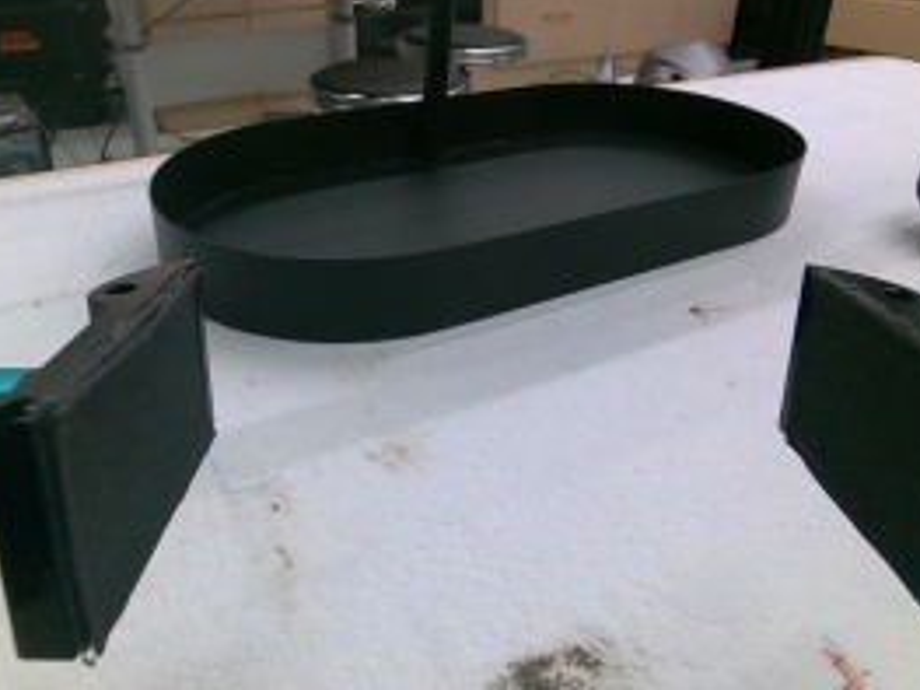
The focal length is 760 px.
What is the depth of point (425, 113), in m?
0.38
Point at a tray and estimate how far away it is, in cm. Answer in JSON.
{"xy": [383, 222], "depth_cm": 33.9}
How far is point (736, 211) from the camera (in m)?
0.31
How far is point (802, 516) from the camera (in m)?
0.18
